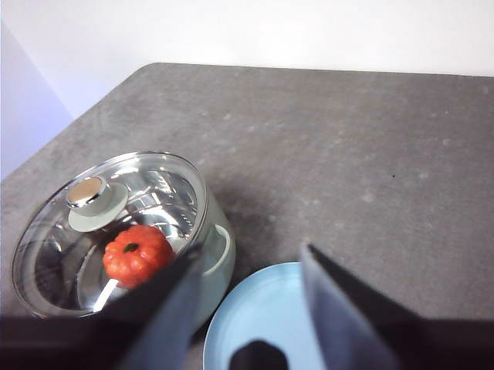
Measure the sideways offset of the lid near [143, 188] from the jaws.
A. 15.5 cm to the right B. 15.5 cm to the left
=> B. 15.5 cm to the left
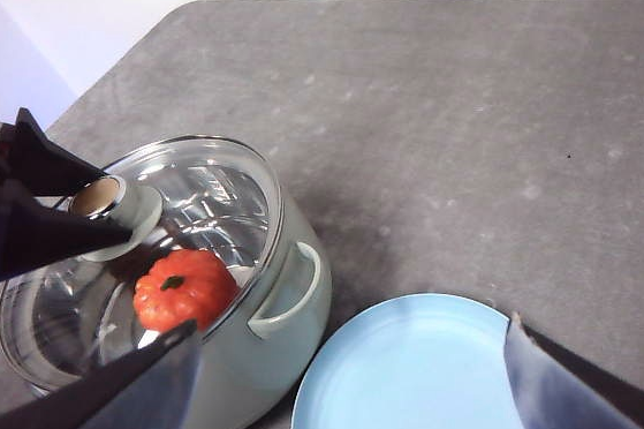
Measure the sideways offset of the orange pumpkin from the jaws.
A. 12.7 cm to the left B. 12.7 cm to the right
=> A. 12.7 cm to the left
